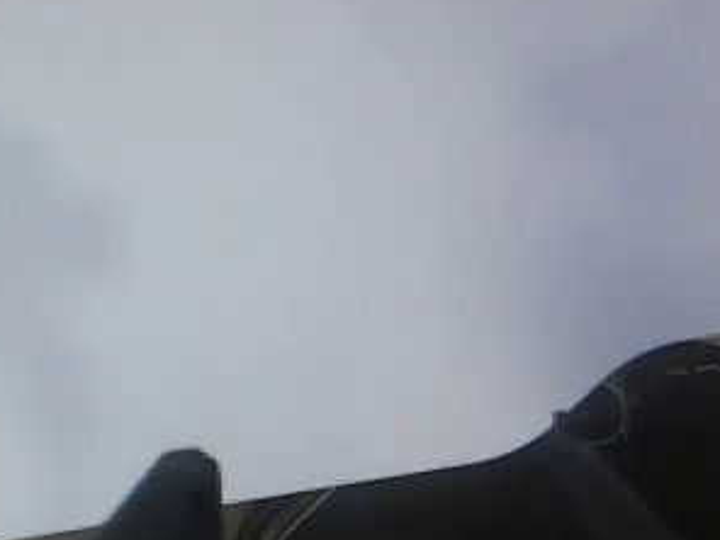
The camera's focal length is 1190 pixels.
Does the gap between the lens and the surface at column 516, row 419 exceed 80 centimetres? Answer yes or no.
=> No.
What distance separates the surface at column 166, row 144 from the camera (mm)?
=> 330 millimetres.
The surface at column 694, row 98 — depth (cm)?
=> 35 centimetres.
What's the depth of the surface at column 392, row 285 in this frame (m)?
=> 0.34 metres.
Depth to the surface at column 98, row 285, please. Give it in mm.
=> 326 millimetres.
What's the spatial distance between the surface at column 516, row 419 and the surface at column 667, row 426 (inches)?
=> 30 inches.
